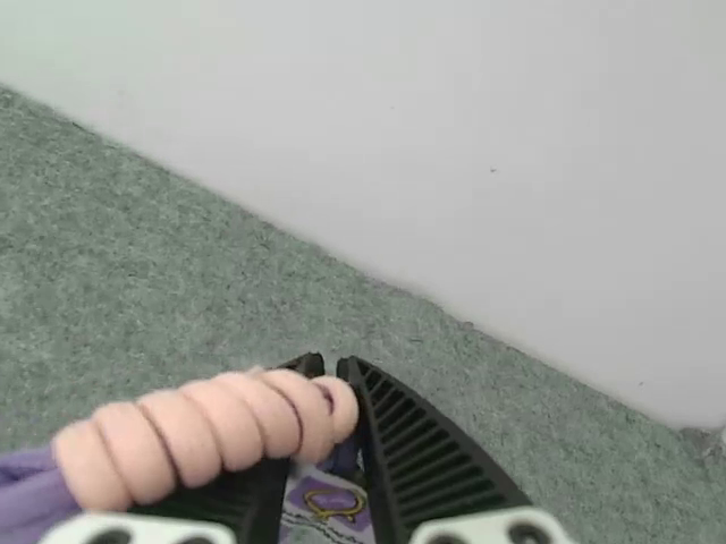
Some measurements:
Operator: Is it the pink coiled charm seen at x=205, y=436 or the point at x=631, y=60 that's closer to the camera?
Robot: the pink coiled charm seen at x=205, y=436
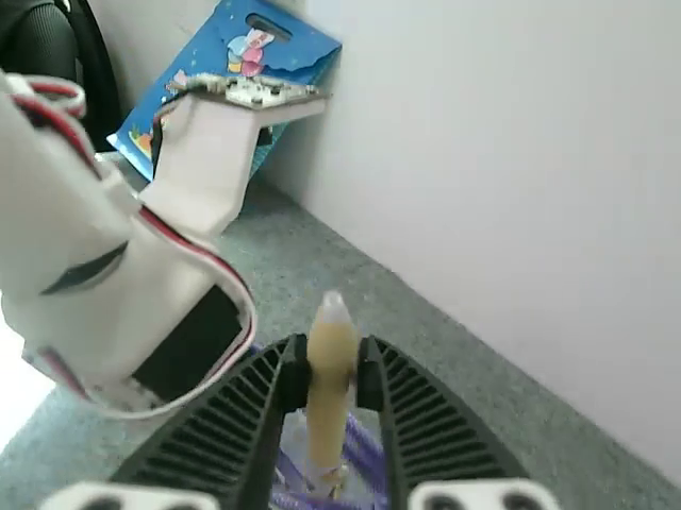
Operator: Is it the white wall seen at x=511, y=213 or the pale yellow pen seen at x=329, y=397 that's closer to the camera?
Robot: the pale yellow pen
